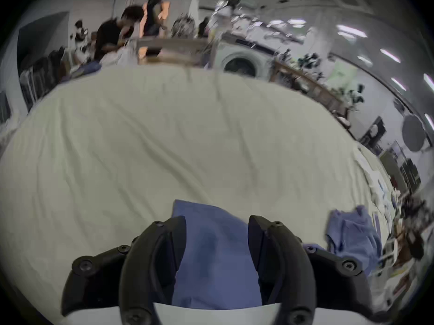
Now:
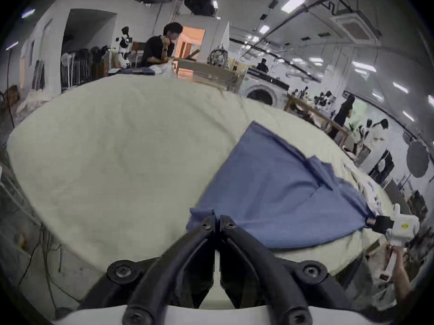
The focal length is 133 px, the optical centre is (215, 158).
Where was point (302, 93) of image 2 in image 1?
[284, 55]
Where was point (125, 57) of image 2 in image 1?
[84, 51]
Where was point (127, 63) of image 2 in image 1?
[88, 56]
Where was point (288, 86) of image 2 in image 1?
[272, 52]
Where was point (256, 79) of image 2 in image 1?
[234, 46]
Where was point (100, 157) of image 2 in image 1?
out of view
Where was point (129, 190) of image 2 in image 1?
out of view
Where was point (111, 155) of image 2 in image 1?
out of view
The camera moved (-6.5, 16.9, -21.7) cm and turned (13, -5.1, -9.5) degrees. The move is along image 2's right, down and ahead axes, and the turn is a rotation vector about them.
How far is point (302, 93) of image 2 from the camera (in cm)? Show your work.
Same point in image 1: (284, 55)
Lens distortion: too large to triangulate
Depth by eye: about 527.6 cm
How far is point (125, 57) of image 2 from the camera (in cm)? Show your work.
Same point in image 1: (84, 51)
Lens distortion: too large to triangulate
Depth by eye: about 228.5 cm
